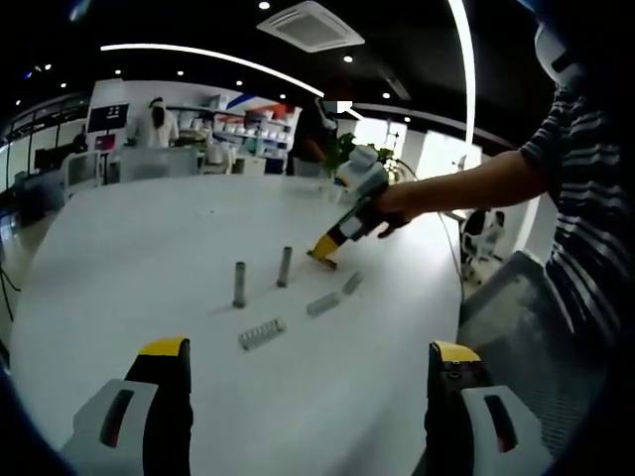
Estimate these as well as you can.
farther from viewpoint the spot at (x=216, y=124) vs the spot at (x=314, y=156): The spot at (x=216, y=124)
nearer item, the spot at (x=266, y=151) vs the spot at (x=322, y=366): The spot at (x=322, y=366)
farthest of the spot at (x=302, y=333) and the spot at (x=325, y=301): The spot at (x=325, y=301)
the spot at (x=317, y=239) depth from viewpoint: 48.2 cm
